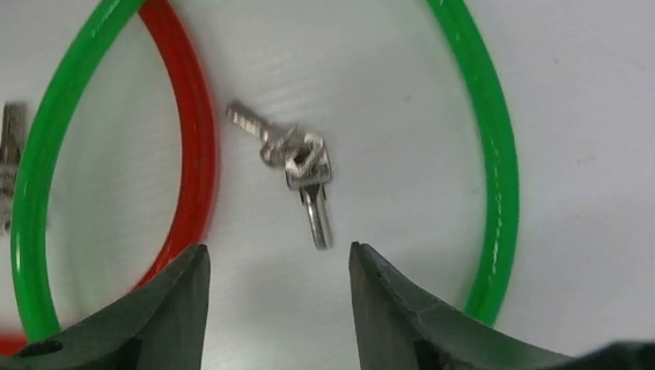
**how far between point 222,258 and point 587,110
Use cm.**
15.1 centimeters

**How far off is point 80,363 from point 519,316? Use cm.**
17.3 centimeters

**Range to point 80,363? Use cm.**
5.9 centimeters

